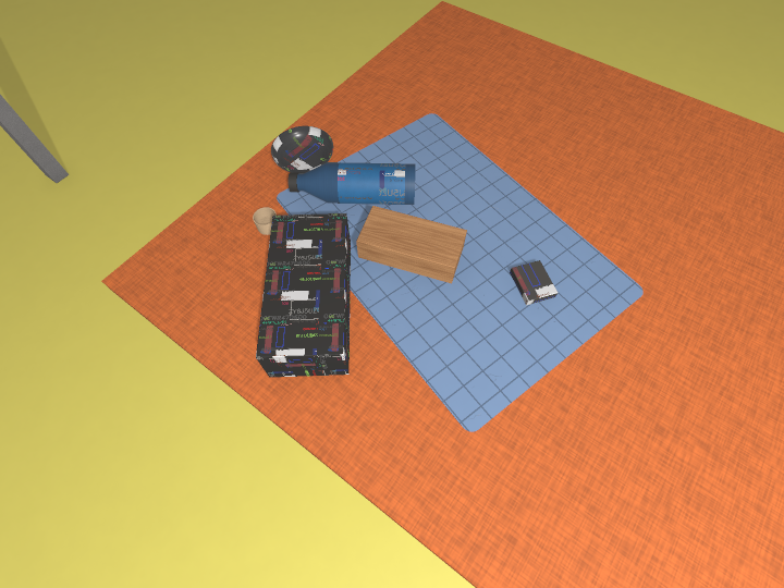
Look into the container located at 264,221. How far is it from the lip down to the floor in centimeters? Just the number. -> 1.9
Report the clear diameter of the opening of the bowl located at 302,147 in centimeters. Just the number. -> 10.1
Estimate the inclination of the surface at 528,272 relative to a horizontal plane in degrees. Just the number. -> 0
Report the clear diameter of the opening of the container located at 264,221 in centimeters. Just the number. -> 3.3
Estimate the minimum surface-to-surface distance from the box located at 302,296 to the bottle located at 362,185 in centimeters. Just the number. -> 5.9
